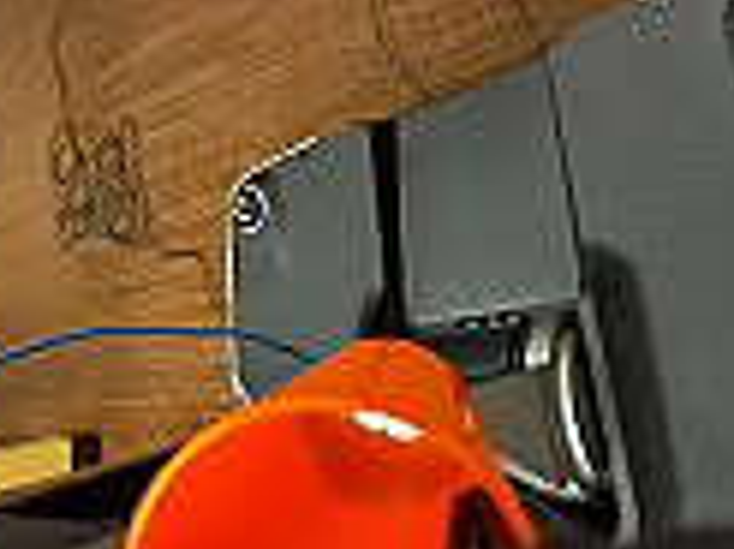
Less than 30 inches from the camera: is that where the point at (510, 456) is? Yes
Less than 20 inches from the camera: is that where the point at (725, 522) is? Yes
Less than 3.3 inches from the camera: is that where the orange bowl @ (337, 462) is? No
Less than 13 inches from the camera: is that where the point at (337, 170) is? No
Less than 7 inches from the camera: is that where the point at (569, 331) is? No
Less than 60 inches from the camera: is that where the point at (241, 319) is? Yes
